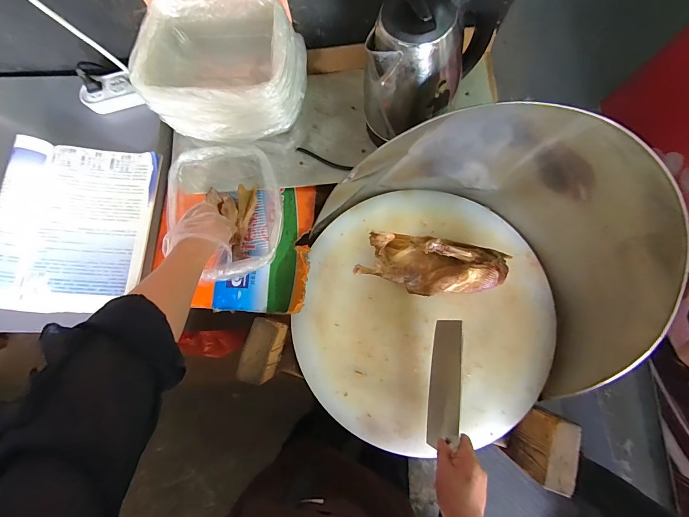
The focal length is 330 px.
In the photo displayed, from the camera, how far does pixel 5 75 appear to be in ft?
2.193

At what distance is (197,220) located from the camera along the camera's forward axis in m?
0.504

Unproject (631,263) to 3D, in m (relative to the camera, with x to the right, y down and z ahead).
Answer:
(0.386, 0.006, 0.451)

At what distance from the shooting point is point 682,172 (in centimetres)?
109.7

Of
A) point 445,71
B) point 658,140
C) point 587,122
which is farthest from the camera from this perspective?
point 658,140

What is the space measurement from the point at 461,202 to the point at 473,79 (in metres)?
0.223

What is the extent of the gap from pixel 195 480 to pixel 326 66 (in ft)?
5.038

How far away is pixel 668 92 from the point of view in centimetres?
113.1

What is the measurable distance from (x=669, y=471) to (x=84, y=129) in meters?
2.126

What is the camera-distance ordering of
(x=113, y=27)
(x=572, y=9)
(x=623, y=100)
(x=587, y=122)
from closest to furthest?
1. (x=587, y=122)
2. (x=113, y=27)
3. (x=623, y=100)
4. (x=572, y=9)

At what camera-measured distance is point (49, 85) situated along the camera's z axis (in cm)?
66.7

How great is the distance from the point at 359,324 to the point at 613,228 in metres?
0.413

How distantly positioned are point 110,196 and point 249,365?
0.400 meters

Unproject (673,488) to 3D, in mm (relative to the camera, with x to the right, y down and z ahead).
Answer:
(1225, 857, 1247)

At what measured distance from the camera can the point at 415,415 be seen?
58.1 centimetres

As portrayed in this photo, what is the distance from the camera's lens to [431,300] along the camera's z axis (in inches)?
24.58

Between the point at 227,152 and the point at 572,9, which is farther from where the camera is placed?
the point at 572,9

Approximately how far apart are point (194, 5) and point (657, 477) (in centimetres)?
205.3

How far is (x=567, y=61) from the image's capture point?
5.850 ft

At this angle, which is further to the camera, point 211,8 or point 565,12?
point 565,12

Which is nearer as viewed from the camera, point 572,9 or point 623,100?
point 623,100

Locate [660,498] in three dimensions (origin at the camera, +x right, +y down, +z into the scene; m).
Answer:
(1.212, 0.920, 1.285)

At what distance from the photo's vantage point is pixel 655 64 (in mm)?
1175
